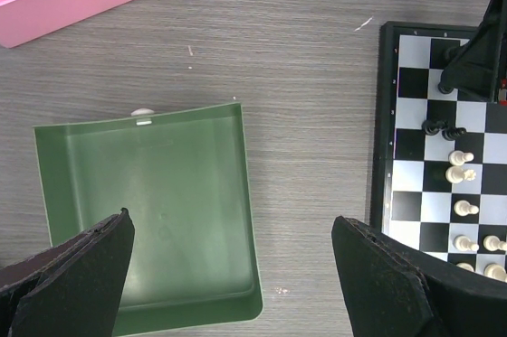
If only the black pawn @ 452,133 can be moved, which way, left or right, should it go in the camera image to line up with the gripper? left
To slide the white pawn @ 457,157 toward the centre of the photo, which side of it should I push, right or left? right
